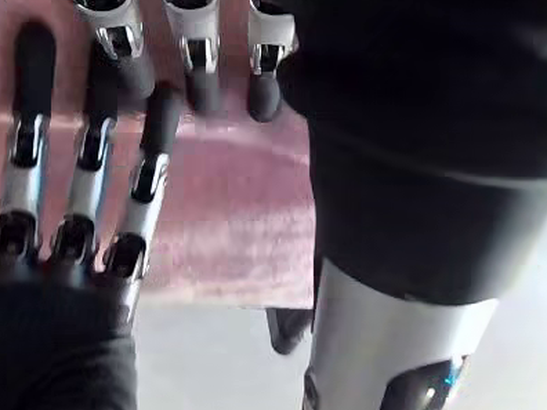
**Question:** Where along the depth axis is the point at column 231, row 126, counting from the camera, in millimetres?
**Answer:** 162 millimetres

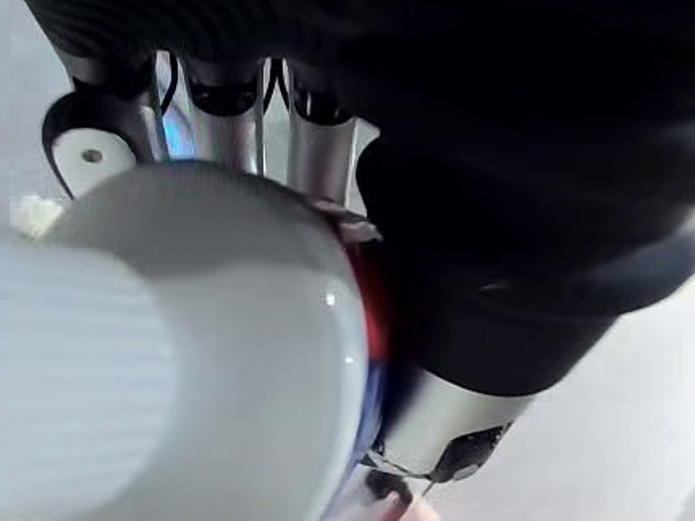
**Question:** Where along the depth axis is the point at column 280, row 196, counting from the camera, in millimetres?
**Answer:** 68 millimetres

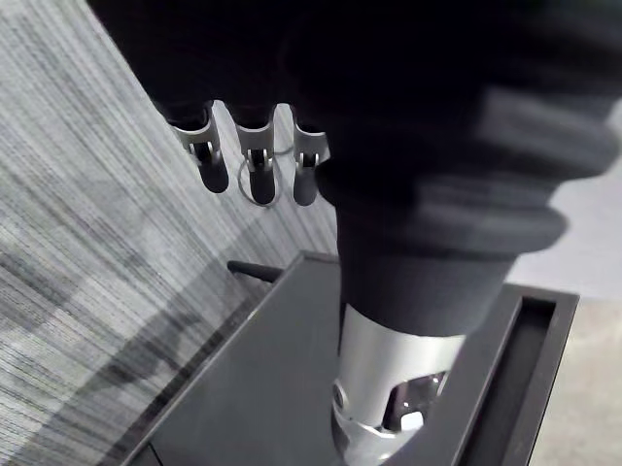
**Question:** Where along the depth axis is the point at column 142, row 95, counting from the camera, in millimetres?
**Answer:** 523 millimetres

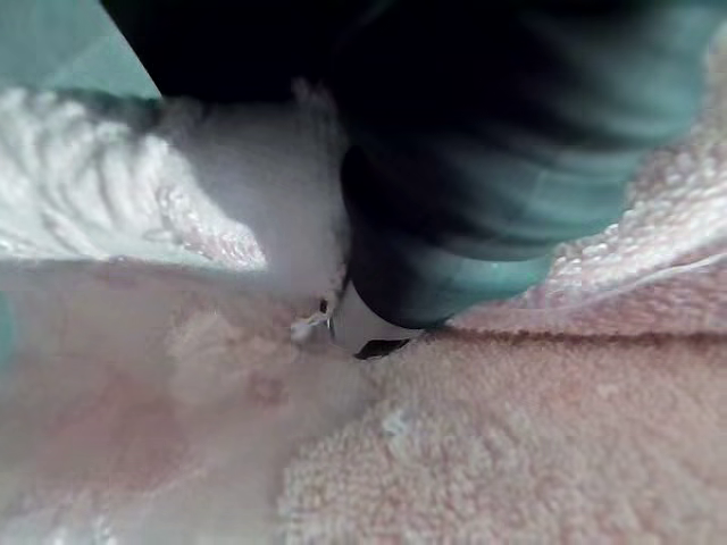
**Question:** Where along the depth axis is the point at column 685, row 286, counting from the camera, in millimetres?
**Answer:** 76 millimetres

